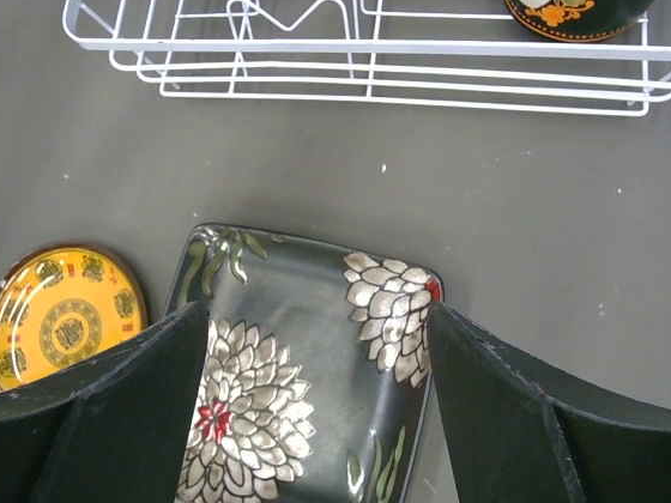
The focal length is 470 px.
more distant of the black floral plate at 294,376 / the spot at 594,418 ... The black floral plate at 294,376
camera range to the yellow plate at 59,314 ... 37.7 cm
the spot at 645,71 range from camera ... 34.1 cm
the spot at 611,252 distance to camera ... 32.7 cm
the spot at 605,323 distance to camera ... 31.9 cm
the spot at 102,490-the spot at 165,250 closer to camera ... The spot at 102,490
